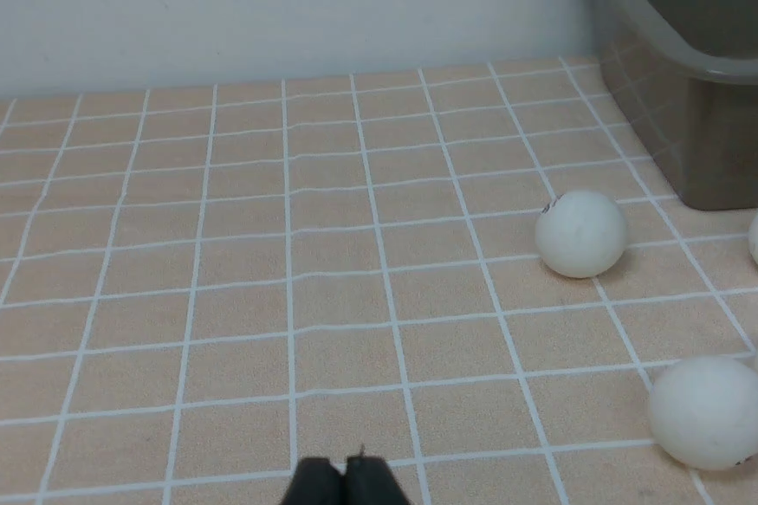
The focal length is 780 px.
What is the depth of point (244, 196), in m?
0.444
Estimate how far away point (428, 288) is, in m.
0.371
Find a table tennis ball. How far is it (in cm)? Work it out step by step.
Position in the image: (709, 395)
Edge pixels: (711, 356), (711, 469)
Span in the image = 469 − 356 = 113 px
Physical span ≈ 3.9 cm
Distance = focal length × physical span / span in the image = 780 × 3.9 / 113 = 26.9 cm
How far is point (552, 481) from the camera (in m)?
0.284
